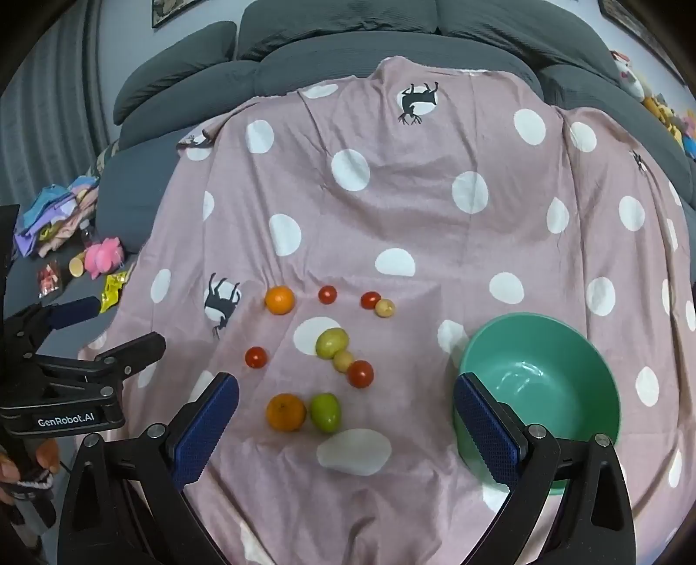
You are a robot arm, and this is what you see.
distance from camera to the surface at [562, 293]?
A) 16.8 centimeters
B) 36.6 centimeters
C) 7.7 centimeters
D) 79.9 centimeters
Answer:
B
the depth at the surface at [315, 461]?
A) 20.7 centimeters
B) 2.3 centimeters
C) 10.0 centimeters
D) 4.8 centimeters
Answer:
A
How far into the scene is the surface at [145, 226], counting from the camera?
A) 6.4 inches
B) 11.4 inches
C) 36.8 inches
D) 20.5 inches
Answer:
D
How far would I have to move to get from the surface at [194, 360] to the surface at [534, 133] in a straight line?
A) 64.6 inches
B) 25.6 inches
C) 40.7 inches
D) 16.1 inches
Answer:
B
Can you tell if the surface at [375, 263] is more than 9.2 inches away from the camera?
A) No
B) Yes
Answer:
B
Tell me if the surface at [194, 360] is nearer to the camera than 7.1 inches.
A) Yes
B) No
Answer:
B
